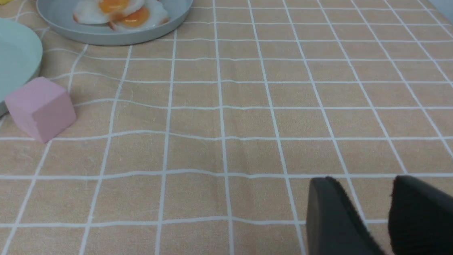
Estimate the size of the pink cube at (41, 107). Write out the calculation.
Physical span ≈ 5.1 cm
Opposite edges: (26, 84), (58, 133)
Span in pixels = √((58 - 26)² + (133 - 84)²) = 59 px
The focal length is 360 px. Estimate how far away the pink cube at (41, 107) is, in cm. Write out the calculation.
Depth = focal length · physical span / span in pixels = 360 · 5.1 / 59 = 31.1 cm
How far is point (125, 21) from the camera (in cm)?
45.7
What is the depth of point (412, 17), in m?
0.525
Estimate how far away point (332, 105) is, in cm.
37.4
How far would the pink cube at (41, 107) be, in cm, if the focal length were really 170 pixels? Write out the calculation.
Depth = focal length · physical span / span in pixels = 170 · 5.1 / 59 = 14.7 cm
